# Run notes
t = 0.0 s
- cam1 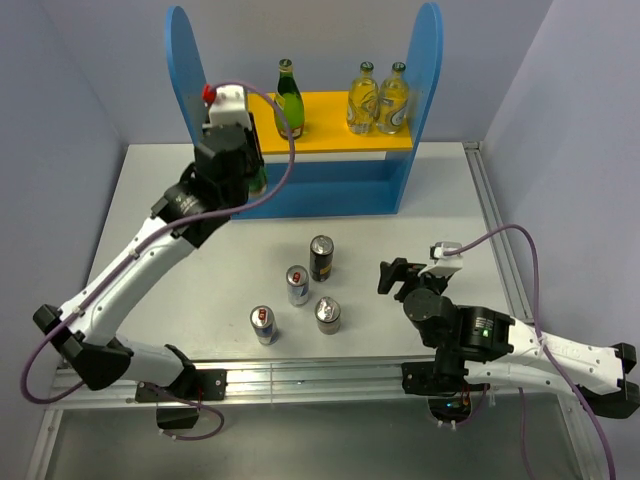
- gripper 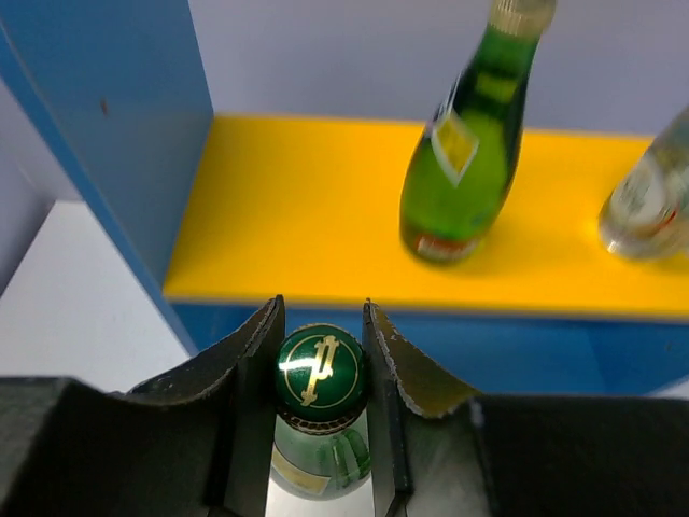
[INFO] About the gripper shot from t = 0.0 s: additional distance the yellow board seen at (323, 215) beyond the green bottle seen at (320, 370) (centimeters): 23
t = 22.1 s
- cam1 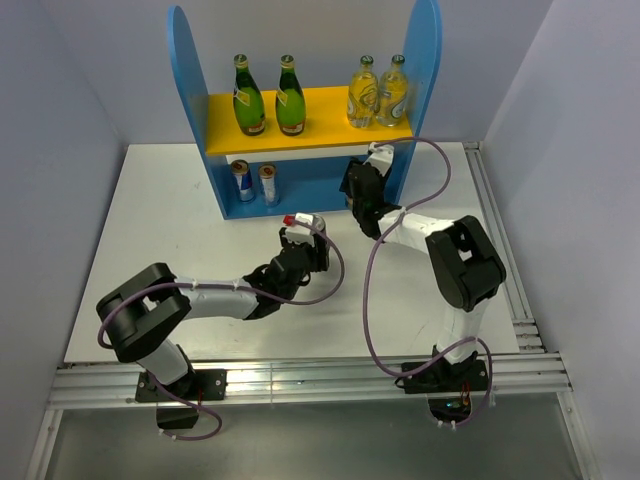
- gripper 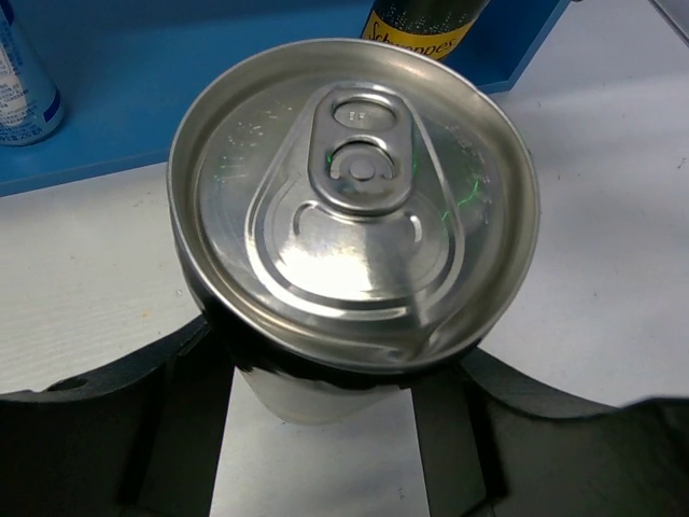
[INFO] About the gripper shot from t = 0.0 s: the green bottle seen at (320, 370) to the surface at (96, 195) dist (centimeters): 17
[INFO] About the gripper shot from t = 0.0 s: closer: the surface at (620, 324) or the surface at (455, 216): surface at (455, 216)
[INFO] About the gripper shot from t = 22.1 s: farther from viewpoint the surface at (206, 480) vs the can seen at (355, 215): surface at (206, 480)
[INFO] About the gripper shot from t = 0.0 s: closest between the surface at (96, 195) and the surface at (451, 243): surface at (96, 195)
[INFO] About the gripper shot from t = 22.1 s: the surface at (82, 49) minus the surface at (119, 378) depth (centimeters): 22
